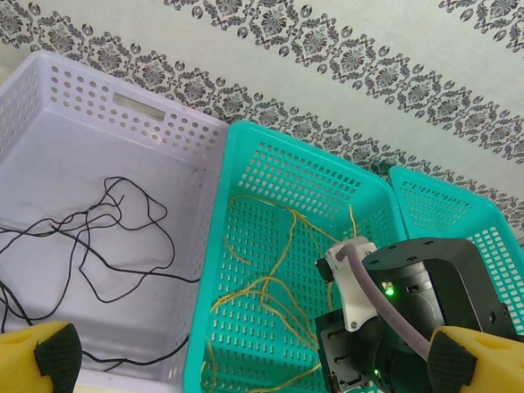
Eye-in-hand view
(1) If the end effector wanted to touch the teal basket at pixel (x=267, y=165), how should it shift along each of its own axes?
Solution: 20 mm right, 85 mm down and 405 mm forward
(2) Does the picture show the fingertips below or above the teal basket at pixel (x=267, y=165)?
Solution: Below
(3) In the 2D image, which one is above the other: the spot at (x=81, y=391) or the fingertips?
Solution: The fingertips
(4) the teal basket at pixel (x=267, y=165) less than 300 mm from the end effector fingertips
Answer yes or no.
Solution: No
